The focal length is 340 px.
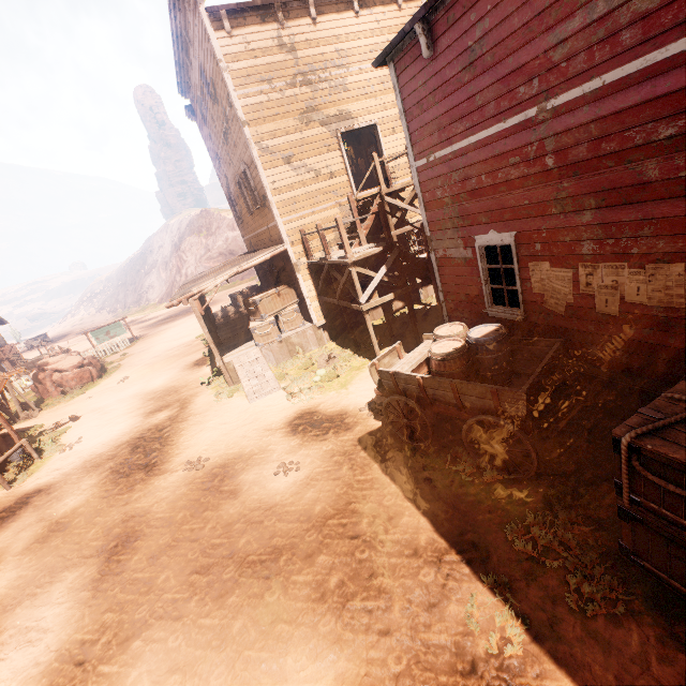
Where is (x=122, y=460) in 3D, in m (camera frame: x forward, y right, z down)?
(10.19, -6.54, 3.49)

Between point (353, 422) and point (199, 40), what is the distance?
13649 mm

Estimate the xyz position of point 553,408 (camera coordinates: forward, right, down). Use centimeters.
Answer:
(654, 402, 126)

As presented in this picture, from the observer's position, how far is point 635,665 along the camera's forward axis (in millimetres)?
3176

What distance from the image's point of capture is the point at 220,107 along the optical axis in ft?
42.4

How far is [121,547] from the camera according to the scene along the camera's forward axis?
678cm

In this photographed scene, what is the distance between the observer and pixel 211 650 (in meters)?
4.46

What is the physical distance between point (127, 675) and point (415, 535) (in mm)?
4230

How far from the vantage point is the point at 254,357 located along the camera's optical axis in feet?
41.3

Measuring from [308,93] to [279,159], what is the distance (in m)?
2.42

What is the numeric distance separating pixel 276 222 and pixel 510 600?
39.3 ft

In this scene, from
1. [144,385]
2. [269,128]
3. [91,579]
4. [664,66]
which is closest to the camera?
[664,66]

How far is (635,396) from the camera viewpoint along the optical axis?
17.8 feet

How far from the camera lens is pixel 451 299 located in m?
8.38

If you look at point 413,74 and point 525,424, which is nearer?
point 525,424

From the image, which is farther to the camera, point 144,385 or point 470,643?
point 144,385

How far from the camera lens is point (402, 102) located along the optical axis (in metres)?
7.16

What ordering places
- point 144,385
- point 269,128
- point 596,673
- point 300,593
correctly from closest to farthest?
point 596,673 → point 300,593 → point 269,128 → point 144,385

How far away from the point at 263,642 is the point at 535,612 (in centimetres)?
329

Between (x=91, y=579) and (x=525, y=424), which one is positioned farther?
(x=91, y=579)

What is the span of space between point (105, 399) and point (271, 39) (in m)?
16.5

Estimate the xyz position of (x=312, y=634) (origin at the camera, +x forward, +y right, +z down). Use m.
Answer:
(4.27, -0.38, 3.62)

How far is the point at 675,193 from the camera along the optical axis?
391 centimetres
